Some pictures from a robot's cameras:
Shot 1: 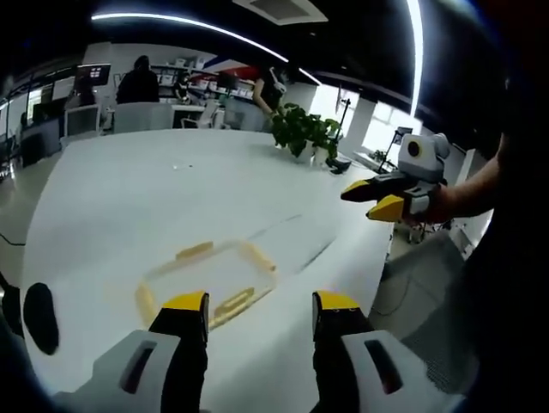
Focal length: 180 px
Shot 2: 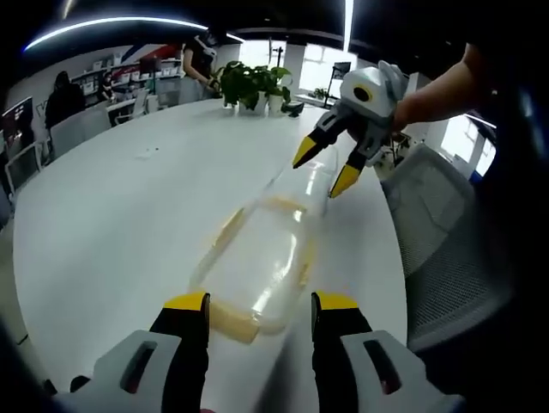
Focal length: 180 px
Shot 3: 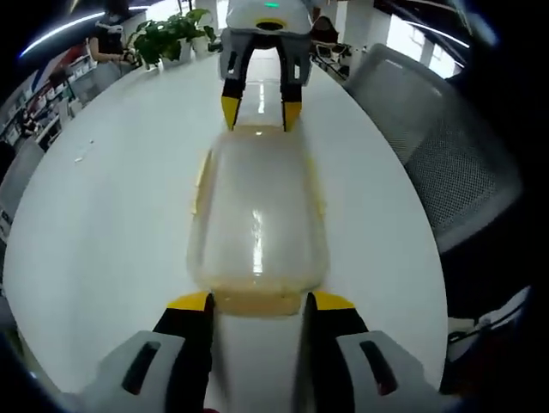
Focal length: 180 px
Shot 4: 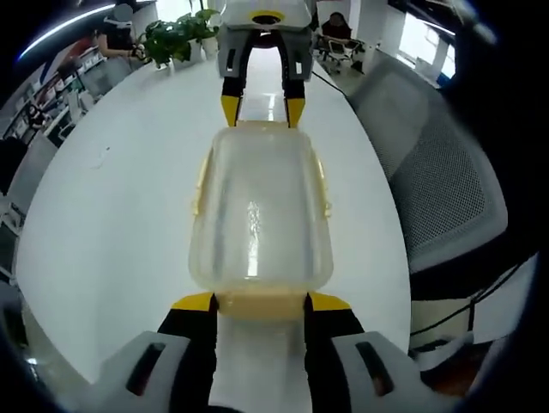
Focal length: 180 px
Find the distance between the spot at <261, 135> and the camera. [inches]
Approx. 8.1 inches.
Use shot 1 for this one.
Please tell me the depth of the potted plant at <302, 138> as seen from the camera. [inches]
Approx. 31.4 inches.
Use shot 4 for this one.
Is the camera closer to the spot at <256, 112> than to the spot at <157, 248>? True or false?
False.
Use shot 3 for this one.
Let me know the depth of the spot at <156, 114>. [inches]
Approx. 10.4 inches.
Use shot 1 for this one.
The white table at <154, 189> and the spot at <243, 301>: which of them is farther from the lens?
The white table at <154, 189>.
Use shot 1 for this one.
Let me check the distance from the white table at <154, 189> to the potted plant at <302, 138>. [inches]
Approx. 26.4 inches.
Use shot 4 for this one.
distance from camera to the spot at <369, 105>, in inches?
Approx. 13.4 inches.
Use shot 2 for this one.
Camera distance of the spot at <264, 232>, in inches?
Approx. 9.4 inches.
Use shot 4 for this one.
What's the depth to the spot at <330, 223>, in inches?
Approx. 8.5 inches.
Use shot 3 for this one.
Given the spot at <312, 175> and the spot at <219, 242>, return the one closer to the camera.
The spot at <219, 242>.
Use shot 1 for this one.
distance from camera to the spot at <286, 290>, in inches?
Approx. 9.9 inches.
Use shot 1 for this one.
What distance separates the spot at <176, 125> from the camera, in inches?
Approx. 101.6 inches.
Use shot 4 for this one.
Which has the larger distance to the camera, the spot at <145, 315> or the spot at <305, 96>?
The spot at <305, 96>.
